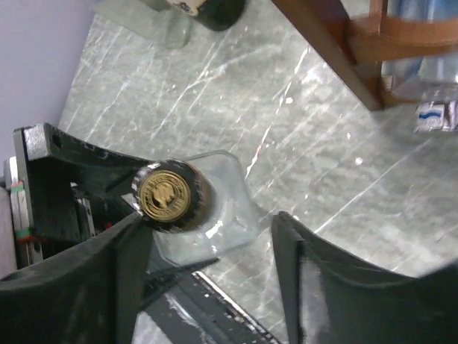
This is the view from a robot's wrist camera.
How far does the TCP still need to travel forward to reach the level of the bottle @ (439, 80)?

12.3 cm in the pointing direction.

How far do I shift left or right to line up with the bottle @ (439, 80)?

It comes to 16.1 cm right.

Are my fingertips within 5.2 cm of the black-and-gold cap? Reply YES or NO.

YES

